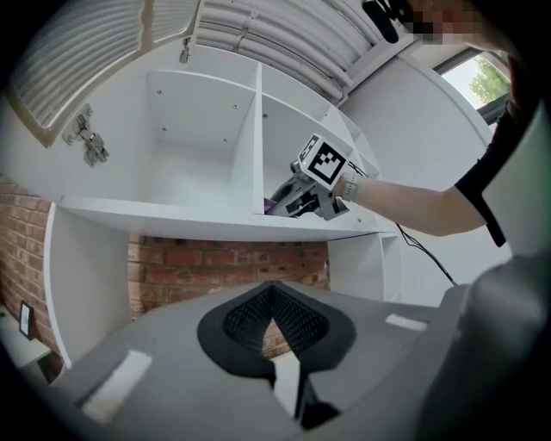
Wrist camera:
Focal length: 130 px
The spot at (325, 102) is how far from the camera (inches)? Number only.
19.8
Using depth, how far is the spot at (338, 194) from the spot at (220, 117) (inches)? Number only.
14.6
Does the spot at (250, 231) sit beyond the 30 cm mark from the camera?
no
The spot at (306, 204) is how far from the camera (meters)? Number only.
0.246
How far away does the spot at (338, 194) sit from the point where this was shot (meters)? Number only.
0.258
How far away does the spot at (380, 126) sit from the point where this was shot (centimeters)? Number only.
81.5
